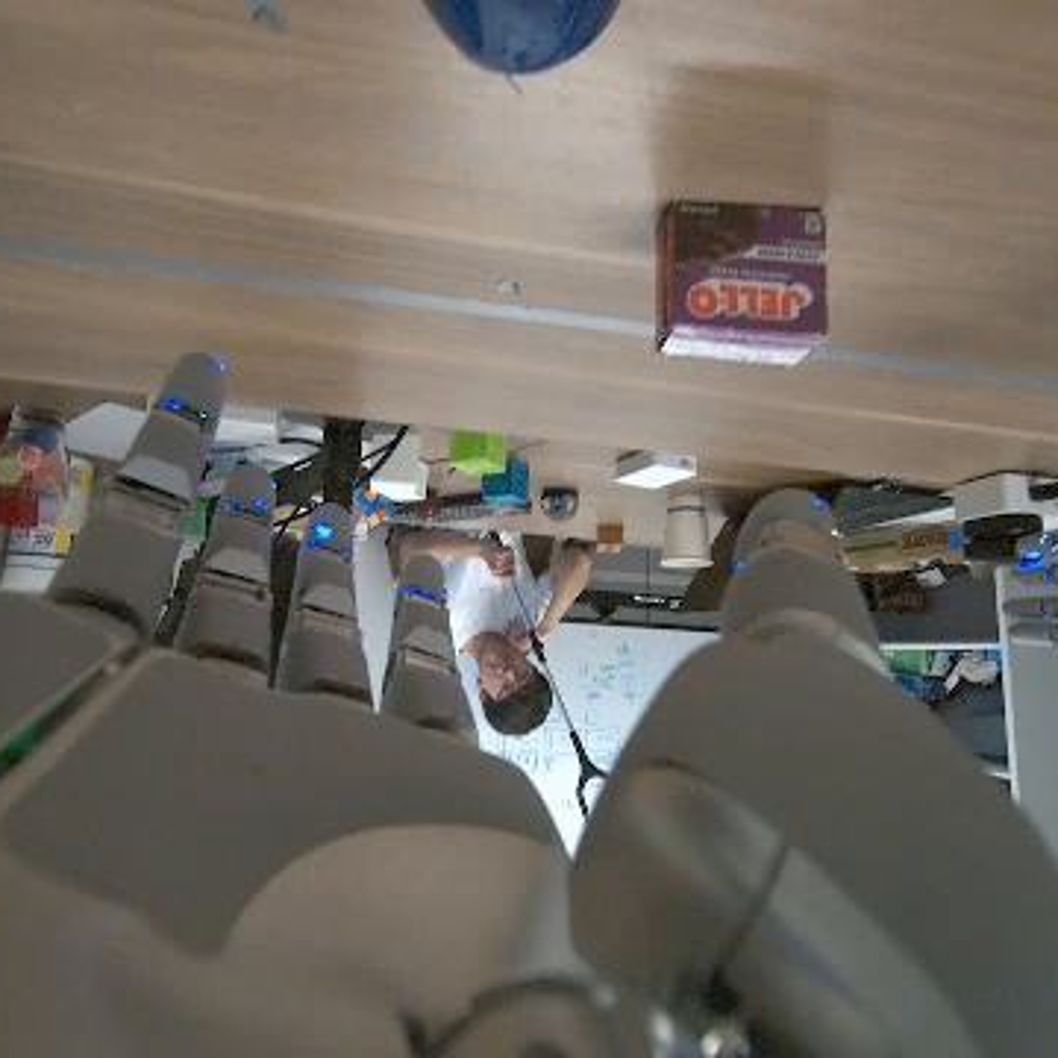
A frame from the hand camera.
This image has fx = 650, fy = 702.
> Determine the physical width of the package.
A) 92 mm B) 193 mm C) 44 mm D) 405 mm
A) 92 mm
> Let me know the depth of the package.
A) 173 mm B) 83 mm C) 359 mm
C) 359 mm
